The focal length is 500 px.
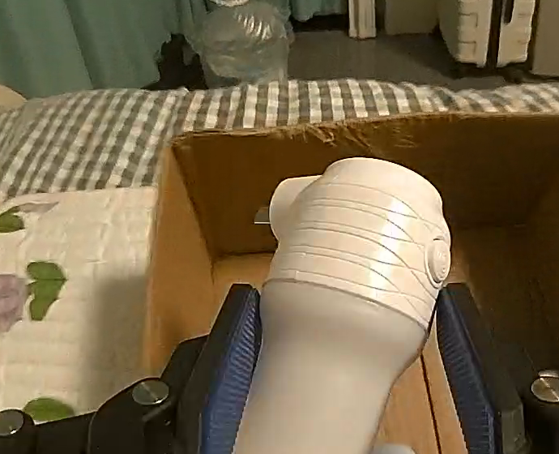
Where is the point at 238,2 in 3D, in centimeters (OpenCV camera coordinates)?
(-13.2, -64.1, 133.8)

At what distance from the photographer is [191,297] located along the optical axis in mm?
239

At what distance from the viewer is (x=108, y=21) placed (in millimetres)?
1496

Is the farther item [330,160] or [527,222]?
[527,222]

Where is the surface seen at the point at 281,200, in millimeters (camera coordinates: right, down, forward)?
(0, -7, 127)

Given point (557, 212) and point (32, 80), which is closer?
point (557, 212)

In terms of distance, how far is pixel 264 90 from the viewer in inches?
17.07

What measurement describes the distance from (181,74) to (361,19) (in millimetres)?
783

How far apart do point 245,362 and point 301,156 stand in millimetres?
146

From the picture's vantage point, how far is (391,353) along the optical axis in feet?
0.345

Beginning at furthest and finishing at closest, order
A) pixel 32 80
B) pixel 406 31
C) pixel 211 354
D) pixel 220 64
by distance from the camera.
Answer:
1. pixel 406 31
2. pixel 220 64
3. pixel 32 80
4. pixel 211 354

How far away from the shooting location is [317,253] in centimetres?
11.0

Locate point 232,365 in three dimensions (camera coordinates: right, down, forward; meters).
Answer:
(-0.010, 0.027, 0.095)

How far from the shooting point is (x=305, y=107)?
15.88 inches

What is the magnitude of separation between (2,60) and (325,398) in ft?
4.241

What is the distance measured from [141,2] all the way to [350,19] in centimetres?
86.4

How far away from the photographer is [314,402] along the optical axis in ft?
0.331

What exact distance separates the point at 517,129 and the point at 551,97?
21.0 centimetres

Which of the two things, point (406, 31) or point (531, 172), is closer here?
point (531, 172)

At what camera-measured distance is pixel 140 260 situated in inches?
12.64

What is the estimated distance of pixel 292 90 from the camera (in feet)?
1.432

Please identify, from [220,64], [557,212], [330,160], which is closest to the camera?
[330,160]
